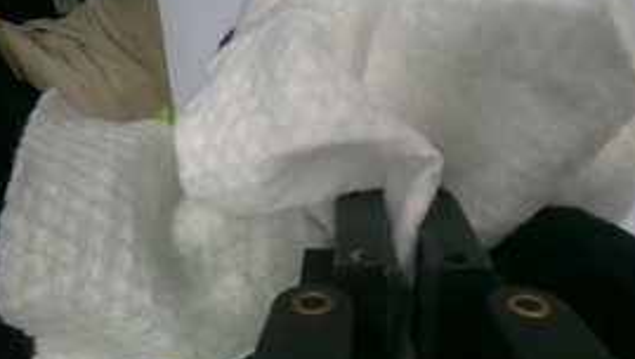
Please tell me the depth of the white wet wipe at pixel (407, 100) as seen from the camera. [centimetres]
Around 9.8 cm.
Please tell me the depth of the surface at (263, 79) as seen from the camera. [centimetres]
Around 9.4 cm.
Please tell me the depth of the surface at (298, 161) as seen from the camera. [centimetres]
Around 9.3 cm.
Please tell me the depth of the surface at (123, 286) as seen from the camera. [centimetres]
Around 10.6 cm.
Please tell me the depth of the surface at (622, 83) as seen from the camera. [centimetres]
Around 8.8 cm.
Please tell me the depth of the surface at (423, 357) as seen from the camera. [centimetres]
Around 7.9 cm.
